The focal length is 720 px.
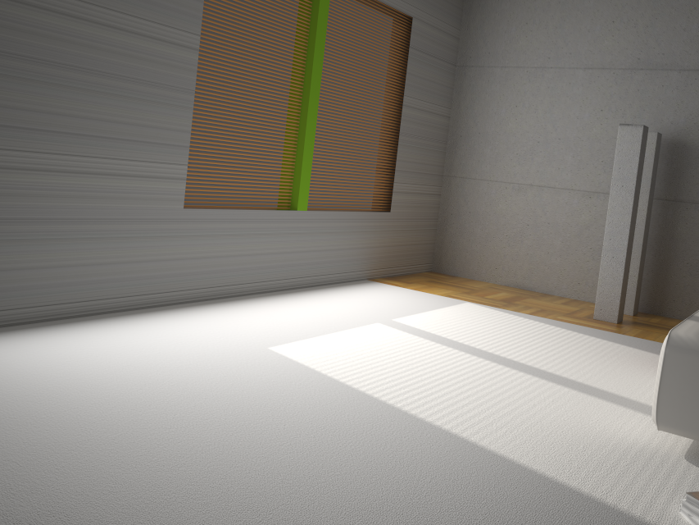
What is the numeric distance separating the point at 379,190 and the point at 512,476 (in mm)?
4905

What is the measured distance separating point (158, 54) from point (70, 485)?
2983mm

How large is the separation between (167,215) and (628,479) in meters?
3.19

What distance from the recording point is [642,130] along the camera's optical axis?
6.01m

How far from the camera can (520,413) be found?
3.51m

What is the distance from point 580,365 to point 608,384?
1.25 feet

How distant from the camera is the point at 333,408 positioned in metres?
3.28

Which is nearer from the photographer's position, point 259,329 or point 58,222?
point 58,222

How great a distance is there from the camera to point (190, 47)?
15.4 ft

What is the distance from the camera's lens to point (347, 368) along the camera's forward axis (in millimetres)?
3931

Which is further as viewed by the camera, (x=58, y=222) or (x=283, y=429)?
(x=58, y=222)

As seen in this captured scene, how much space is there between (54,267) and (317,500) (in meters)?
2.48

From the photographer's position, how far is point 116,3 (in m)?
4.16

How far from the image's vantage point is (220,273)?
17.4ft

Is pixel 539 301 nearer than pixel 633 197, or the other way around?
pixel 633 197

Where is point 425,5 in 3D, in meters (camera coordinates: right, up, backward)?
(0.77, 2.59, -7.14)

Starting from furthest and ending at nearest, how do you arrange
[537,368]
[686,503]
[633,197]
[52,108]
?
[633,197], [537,368], [52,108], [686,503]

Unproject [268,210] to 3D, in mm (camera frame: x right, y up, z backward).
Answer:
(-635, 408, -5645)

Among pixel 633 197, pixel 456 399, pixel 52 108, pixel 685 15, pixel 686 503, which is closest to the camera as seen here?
pixel 686 503

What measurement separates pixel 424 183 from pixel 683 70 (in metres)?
2.71

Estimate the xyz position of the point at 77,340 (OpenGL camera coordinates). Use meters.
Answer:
(-1.44, -0.41, -3.86)

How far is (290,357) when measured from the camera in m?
4.02

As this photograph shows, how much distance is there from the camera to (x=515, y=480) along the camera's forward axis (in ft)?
8.97
